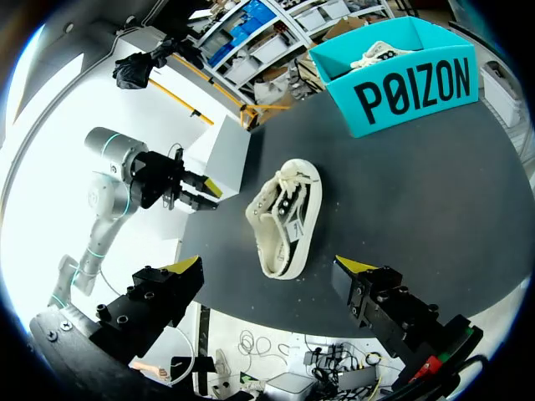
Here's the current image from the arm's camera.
Question: Measure the width of the shoe seen at (287, 218) from the image.
a. 0.075 m
b. 0.137 m
Answer: b. 0.137 m

Question: Can u tell how long the shoe seen at (287, 218) is
a. 0.245 m
b. 0.402 m
Answer: a. 0.245 m

Question: What's the z-distance of the shoe seen at (287, 218) from the camera?
a. 0.137 m
b. 0.211 m
c. 0.324 m
Answer: c. 0.324 m

